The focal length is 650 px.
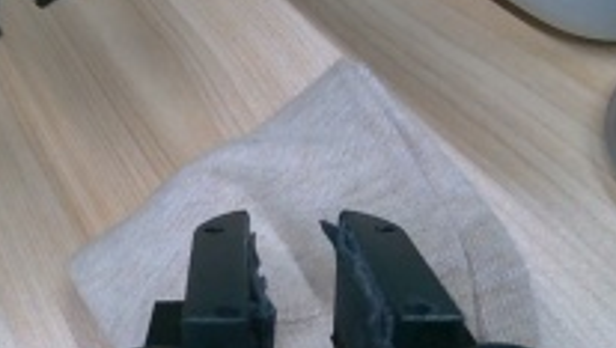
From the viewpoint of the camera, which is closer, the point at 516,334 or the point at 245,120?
the point at 516,334

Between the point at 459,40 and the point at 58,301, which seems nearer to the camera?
the point at 58,301

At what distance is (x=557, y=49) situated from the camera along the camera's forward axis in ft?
0.631

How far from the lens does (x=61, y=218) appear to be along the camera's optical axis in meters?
0.174

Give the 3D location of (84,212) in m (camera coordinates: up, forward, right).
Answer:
(-0.011, 0.175, -0.062)

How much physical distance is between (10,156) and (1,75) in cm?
3.5

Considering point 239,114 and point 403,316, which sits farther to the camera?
point 239,114

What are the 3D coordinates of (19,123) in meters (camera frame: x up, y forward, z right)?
(0.016, 0.195, -0.090)

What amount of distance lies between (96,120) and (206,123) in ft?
0.114

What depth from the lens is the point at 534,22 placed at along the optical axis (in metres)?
0.199

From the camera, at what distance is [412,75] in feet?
0.630

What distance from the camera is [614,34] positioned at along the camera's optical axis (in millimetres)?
183

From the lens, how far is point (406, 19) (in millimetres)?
205

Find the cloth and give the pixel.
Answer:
(355, 176)

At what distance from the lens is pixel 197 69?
201 mm

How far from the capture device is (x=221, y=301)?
6.9cm

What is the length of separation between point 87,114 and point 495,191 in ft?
0.393
